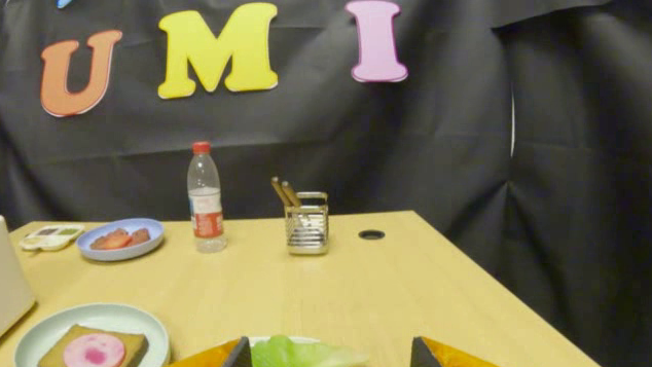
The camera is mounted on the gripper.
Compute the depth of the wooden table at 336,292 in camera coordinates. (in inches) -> Its depth is about 17.7 inches.
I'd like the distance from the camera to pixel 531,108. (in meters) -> Around 0.800 meters.
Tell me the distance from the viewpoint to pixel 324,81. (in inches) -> Looks like 36.1 inches.
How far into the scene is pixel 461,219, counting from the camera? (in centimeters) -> It's roughly 100.4 centimeters from the lens.
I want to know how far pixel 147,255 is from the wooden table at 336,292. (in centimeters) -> It's about 39.6 centimeters.
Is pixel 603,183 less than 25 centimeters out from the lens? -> Nope.
